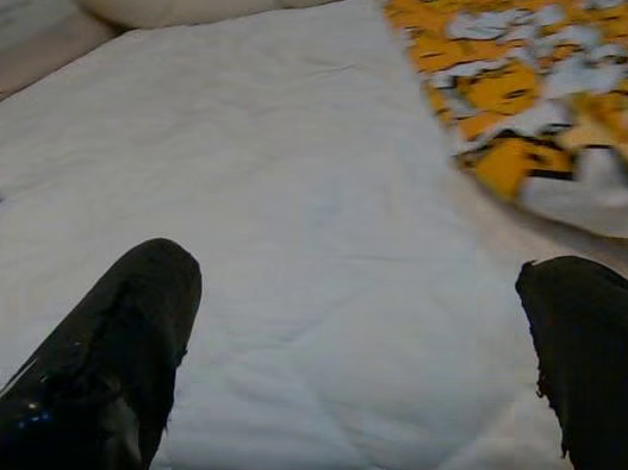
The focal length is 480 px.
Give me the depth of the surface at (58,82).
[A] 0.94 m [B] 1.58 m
[A] 0.94 m
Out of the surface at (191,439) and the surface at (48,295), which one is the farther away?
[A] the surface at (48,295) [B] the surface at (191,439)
[A] the surface at (48,295)
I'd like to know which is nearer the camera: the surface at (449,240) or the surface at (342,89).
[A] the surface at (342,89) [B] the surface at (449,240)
[B] the surface at (449,240)
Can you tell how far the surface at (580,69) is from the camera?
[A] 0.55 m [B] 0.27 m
[A] 0.55 m
